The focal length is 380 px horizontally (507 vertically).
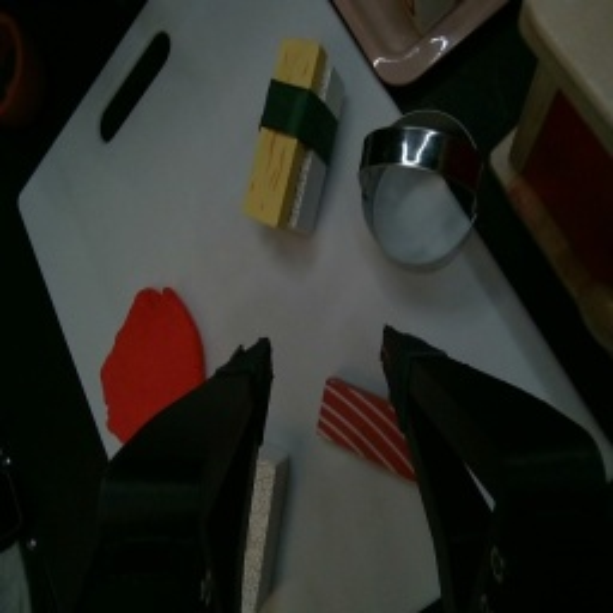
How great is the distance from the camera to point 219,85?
0.857 ft

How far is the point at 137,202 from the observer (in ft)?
0.93

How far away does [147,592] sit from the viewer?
6.5cm

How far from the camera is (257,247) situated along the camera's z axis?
0.24m

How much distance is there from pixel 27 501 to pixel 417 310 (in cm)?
34.1

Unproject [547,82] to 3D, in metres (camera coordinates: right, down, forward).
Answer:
(0.084, -0.059, 0.131)

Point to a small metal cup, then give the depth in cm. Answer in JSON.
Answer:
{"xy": [420, 190], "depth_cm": 21.1}

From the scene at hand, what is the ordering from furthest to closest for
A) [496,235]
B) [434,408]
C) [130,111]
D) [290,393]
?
[130,111] > [290,393] > [496,235] > [434,408]

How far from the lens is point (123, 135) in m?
0.29

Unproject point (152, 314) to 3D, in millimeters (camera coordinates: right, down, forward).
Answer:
(-109, 5, 260)

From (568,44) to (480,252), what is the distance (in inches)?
4.22

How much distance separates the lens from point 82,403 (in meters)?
0.30

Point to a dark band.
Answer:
(293, 132)

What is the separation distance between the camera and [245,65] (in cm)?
25.4

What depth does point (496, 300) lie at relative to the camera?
0.640ft

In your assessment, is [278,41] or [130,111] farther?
[130,111]

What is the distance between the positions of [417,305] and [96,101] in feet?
0.92

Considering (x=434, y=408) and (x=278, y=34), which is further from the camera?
(x=278, y=34)

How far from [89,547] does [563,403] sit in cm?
33.3
